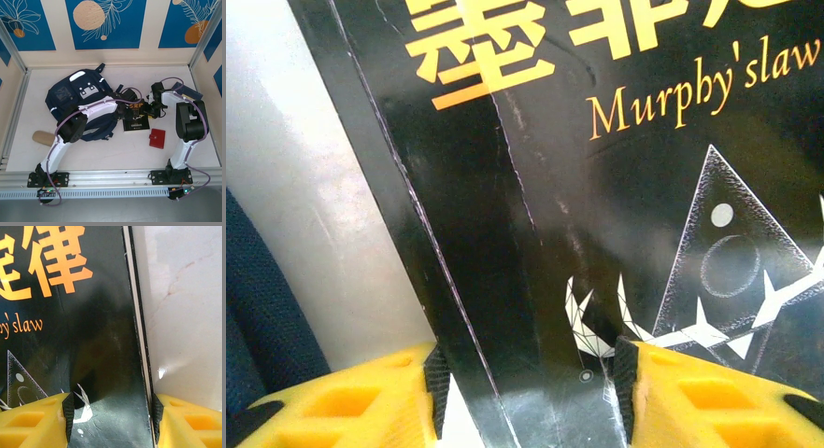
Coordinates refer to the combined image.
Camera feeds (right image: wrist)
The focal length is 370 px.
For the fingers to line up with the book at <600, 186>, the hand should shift 1.5 cm to the right.
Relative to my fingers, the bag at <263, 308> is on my left.
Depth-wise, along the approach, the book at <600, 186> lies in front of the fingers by 0.7 cm.
